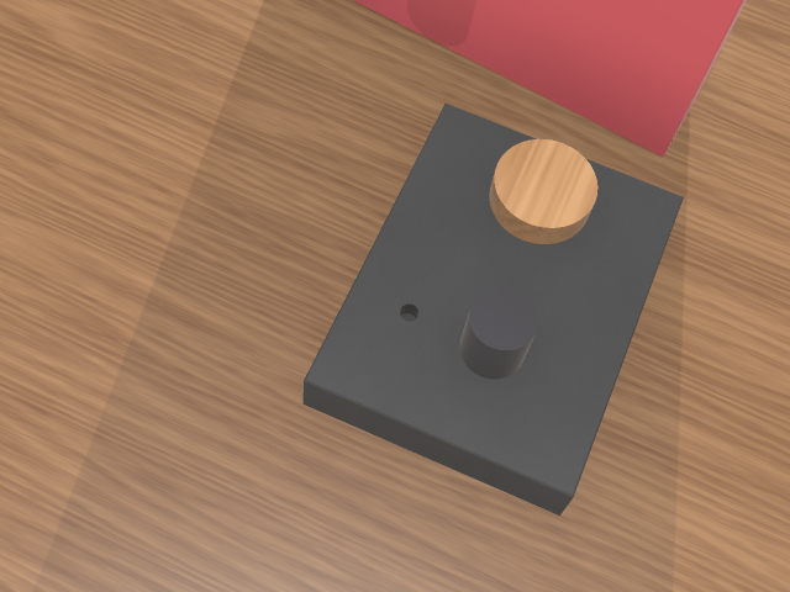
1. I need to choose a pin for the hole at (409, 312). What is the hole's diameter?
5 mm
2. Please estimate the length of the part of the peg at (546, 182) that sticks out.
10 mm
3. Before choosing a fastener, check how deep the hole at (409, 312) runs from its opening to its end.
6 mm
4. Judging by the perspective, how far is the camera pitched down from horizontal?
63 degrees
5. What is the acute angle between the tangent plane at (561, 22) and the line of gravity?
0 degrees
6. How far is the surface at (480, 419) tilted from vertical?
90 degrees
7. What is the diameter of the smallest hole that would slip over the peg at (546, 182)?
30 mm
